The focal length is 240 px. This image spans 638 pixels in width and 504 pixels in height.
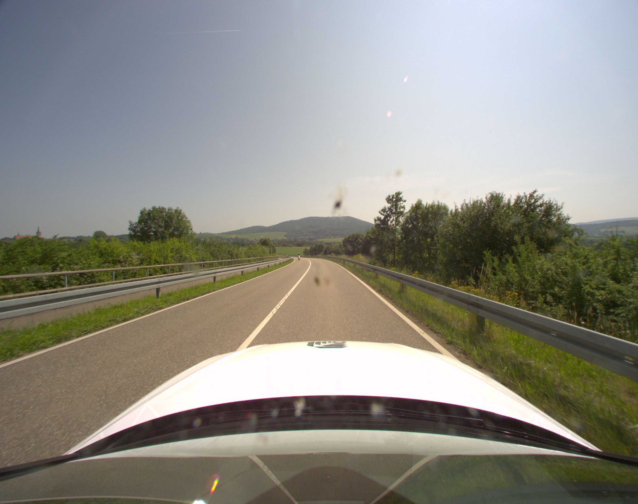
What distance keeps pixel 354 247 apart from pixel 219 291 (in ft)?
126

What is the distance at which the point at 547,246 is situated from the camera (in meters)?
8.09

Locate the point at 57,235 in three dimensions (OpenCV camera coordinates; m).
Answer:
(-11.41, -0.63, 10.25)

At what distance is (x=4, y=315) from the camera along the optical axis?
3.91 meters

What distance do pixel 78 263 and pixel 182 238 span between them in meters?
8.33

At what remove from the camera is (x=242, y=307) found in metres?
6.50

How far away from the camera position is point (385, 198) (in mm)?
19693

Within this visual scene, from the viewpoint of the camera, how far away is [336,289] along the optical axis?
942cm

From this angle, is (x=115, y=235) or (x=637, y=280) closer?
(x=637, y=280)

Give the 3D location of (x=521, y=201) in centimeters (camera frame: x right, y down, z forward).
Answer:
(790, -194, 954)

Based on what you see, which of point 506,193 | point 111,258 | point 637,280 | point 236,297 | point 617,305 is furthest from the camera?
point 111,258

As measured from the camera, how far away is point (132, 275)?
13.0 m

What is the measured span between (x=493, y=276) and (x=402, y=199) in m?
14.2

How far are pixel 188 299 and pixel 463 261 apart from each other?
992 centimetres

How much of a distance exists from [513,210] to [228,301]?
10.00 metres

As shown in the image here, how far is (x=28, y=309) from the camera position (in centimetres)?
424

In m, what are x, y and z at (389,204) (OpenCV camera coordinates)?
(5.58, -3.89, 20.27)

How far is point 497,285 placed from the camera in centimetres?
681

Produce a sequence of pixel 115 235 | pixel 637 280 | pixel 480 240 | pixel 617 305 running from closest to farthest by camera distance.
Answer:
pixel 617 305 < pixel 637 280 < pixel 480 240 < pixel 115 235

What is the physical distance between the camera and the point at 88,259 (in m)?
11.0

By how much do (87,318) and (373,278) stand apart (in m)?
9.81

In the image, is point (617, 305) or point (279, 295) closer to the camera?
point (617, 305)

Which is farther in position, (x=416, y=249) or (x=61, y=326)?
(x=416, y=249)
